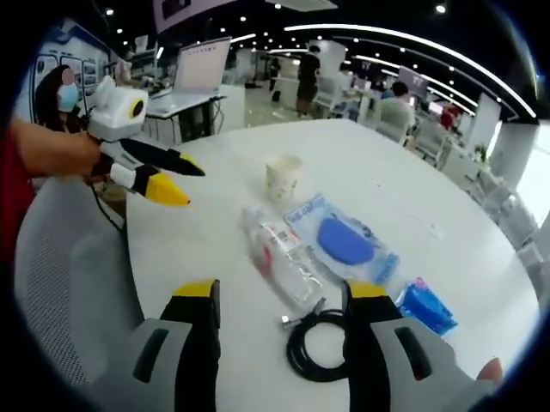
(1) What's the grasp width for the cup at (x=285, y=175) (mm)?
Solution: around 61 mm
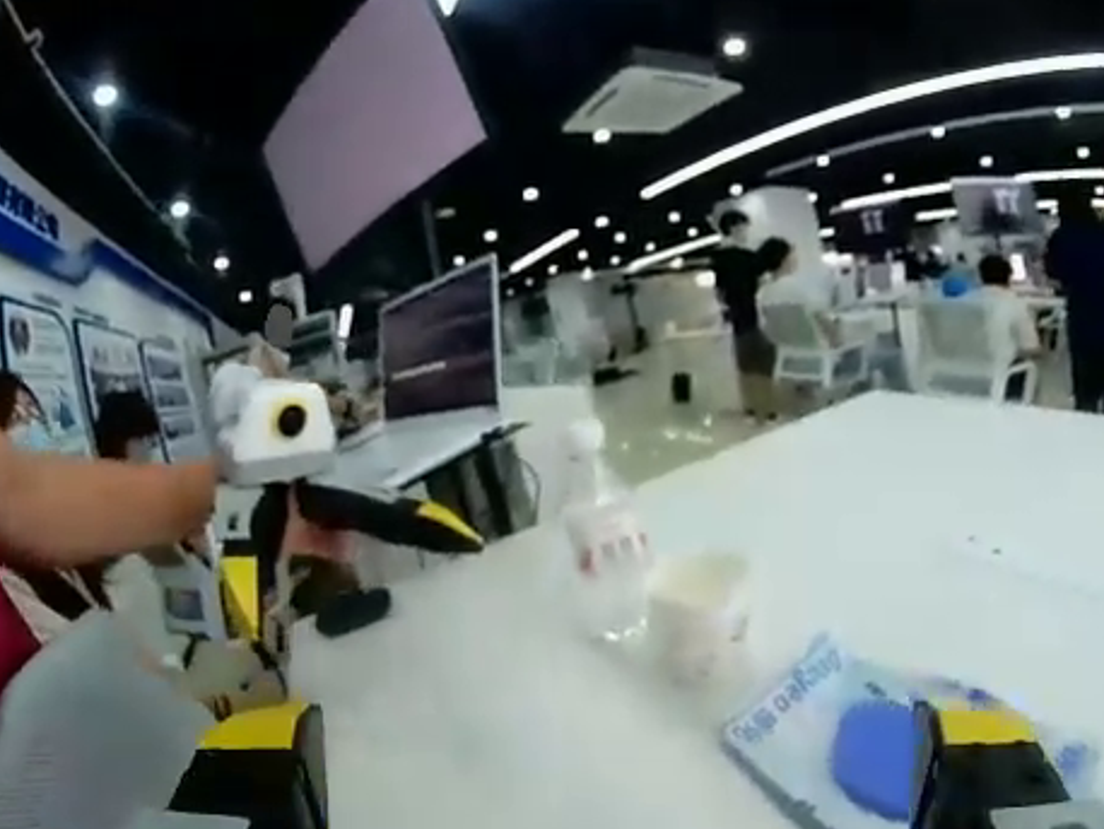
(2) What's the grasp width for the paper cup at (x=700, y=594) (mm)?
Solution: around 64 mm
